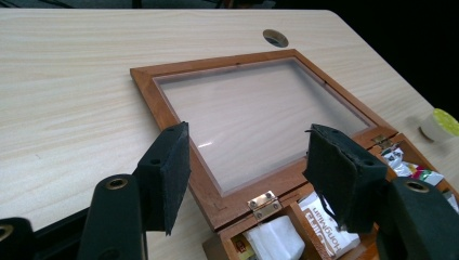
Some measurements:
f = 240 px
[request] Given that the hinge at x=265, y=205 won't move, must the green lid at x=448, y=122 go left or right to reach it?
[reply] Left.
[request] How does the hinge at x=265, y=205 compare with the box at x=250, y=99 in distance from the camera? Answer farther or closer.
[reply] Closer.
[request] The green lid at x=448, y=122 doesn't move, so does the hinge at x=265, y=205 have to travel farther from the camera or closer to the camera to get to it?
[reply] Farther.
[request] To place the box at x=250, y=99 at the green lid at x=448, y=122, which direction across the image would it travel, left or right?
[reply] Right.
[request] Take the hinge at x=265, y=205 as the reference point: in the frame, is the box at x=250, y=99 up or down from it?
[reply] Up.
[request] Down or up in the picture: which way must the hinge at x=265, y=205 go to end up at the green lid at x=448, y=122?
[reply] Up.
